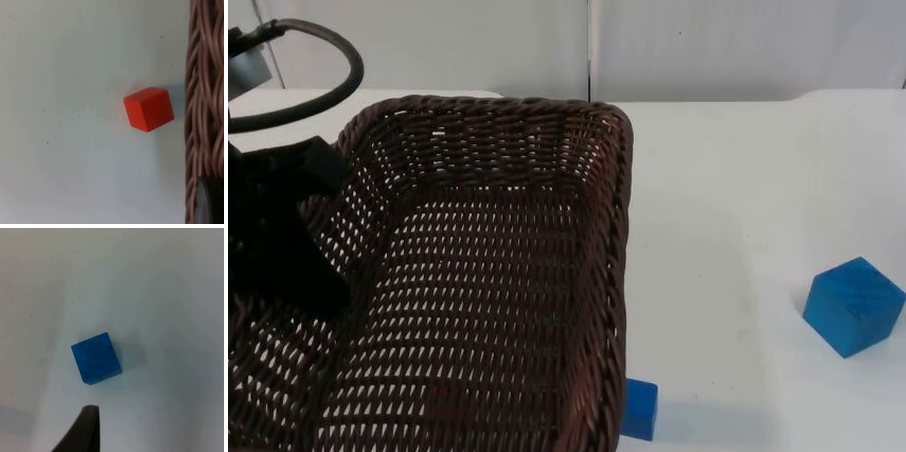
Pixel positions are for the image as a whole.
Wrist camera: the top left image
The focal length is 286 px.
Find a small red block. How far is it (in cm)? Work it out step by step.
Location: (147, 109)
Opposite edges: (128, 115), (171, 103)
Size in pixels = √((171 − 128)² + (115 − 103)²) = 45 px
Real size ≈ 3.9 cm
Distance from the camera = focal length × real size / size in pixels = 286 × 3.9 / 45 = 24.8 cm
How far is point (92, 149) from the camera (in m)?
0.251
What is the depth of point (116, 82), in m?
0.252
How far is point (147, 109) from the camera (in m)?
0.236
